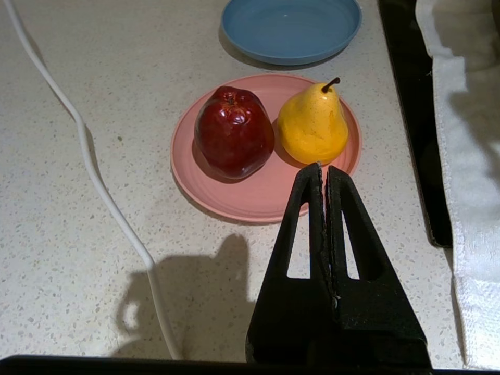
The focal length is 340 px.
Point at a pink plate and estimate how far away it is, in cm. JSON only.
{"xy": [249, 199], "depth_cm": 34.4}
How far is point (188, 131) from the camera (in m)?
0.381
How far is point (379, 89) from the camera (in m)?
0.434
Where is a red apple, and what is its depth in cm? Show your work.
Position in the image: (233, 125)
Edges: (211, 96), (258, 169)
Size in pixels = sqrt((258 - 211)^2 + (169 - 96)^2) = 87 px
Physical size ≈ 7.9 cm
Depth = focal length * physical size / size in pixels = 340 * 7.9 / 87 = 30.9 cm
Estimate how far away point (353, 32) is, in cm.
46.9
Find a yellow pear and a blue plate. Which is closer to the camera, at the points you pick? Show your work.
Yellow pear: pixel (312, 121), depth ≈ 31.1 cm
Blue plate: pixel (286, 32), depth ≈ 49.7 cm
Comparison: 31.1 < 49.7
Answer: yellow pear
